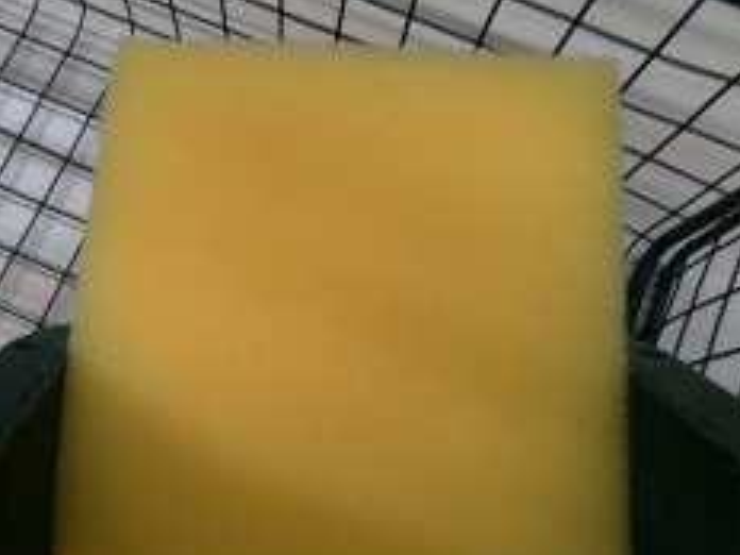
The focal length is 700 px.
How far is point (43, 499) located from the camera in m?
0.073

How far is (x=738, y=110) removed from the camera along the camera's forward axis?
0.204 meters

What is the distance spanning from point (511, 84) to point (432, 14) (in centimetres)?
10.8

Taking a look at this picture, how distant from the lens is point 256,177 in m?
0.087

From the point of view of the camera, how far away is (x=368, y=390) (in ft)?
0.270

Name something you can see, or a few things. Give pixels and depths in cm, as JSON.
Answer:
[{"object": "sponge", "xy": [349, 365], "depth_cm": 8.3}]

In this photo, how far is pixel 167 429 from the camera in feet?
0.259

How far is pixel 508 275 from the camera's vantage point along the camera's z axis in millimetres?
88

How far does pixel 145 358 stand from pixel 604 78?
0.068 meters

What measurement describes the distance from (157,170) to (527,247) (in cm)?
4.7

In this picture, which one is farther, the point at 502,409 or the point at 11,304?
the point at 11,304

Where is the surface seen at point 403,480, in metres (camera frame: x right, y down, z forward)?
(0.004, 0.023, 0.080)

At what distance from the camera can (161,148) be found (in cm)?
8.6

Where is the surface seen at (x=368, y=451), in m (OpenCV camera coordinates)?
(0.000, 0.020, 0.081)

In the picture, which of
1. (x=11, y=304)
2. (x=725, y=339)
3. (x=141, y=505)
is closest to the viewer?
(x=141, y=505)

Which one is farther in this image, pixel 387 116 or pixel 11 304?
pixel 11 304

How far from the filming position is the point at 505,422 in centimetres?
8.4
